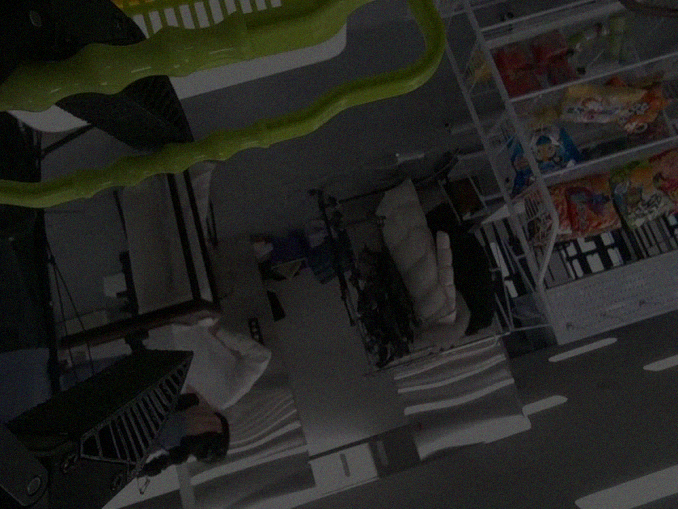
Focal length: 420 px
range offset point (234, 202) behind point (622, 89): 1.76 metres.
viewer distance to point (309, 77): 2.07 metres.
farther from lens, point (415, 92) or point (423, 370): Point (423, 370).
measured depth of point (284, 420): 3.57 metres.
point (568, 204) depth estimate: 1.47 metres.
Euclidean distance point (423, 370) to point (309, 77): 2.60 metres.
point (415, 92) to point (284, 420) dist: 2.80 metres.
